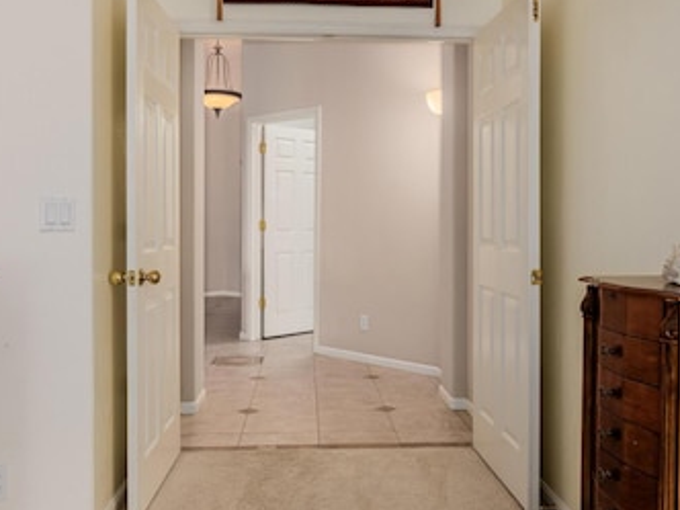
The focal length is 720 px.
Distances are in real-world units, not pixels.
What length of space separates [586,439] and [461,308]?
2.69 metres

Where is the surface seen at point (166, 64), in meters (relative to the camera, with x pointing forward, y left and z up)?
(3.10, 0.74, 0.82)

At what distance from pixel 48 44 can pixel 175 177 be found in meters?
1.07

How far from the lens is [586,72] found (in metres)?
2.56

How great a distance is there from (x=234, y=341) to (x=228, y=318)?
1325mm

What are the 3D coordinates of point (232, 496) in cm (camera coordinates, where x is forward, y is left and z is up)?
(299, 44, -98)

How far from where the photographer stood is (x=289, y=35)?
11.1 ft

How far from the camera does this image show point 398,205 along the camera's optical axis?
18.0ft

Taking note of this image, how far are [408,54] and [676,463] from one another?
14.3 ft

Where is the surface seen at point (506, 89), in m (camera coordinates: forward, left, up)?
(2.94, -0.68, 0.68)

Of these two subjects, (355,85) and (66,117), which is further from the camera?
(355,85)

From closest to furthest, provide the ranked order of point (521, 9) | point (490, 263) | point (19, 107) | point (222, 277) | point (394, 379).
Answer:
point (19, 107) < point (521, 9) < point (490, 263) < point (394, 379) < point (222, 277)

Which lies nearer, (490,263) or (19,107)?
(19,107)

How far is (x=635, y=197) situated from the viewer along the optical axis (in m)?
2.19

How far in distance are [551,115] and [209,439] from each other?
92.0 inches

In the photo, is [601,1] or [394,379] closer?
[601,1]

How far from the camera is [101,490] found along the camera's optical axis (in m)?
2.62

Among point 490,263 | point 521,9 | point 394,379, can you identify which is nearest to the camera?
point 521,9

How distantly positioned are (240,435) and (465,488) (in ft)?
4.34

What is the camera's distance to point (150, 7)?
2.79m

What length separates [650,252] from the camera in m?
2.10

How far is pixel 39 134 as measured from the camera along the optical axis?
233cm

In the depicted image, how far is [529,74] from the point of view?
266 cm
